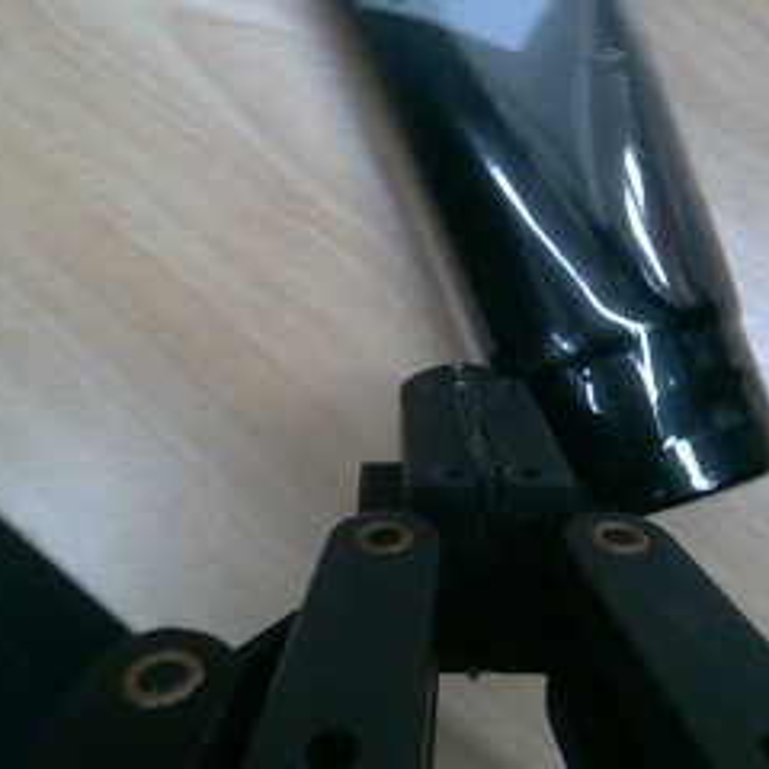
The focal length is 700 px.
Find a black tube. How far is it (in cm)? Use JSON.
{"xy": [520, 81], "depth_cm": 11.2}
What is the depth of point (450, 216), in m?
0.12
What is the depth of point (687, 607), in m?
0.06
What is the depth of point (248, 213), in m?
0.14
